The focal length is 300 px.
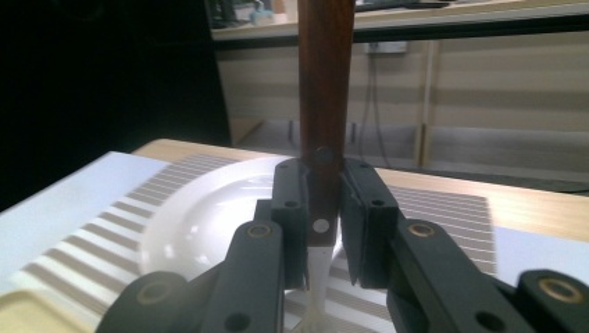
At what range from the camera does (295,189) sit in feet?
0.251

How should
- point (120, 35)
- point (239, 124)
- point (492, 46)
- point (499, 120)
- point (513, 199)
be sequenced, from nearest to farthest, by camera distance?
point (513, 199), point (492, 46), point (499, 120), point (120, 35), point (239, 124)

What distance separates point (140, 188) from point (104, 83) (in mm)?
1121

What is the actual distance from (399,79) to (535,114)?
53.8 centimetres

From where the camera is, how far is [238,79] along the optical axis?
164.3 cm

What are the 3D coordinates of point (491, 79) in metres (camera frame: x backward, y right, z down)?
(-1.182, 0.777, -0.341)

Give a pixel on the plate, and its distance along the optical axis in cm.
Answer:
(202, 222), 33.9 cm

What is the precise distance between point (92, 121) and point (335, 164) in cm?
149.2

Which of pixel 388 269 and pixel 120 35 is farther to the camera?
pixel 120 35

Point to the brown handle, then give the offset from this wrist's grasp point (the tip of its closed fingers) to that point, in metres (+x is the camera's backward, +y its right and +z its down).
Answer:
(324,89), offset (0.037, -0.001, -0.026)

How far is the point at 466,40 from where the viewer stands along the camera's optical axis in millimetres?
1150

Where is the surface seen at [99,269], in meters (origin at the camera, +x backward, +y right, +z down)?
(-0.314, -0.204, 0.109)

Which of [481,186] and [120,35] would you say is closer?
[481,186]

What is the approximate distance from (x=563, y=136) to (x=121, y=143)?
2.130 m

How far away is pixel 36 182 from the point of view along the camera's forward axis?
3.720 feet

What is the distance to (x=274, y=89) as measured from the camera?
1581 mm

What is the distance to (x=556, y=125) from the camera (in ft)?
3.831

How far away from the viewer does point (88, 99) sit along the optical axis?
1257mm

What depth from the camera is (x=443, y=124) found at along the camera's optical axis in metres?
1.350
